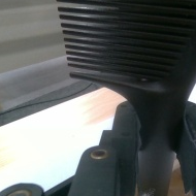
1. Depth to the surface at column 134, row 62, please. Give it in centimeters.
~7.4 cm
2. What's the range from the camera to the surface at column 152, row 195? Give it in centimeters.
~11.0 cm
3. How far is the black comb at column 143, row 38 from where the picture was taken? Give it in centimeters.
~7.1 cm
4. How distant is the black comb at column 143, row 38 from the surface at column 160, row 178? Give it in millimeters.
~68 mm
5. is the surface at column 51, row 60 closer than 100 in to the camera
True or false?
true
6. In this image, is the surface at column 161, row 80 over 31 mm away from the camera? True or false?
true
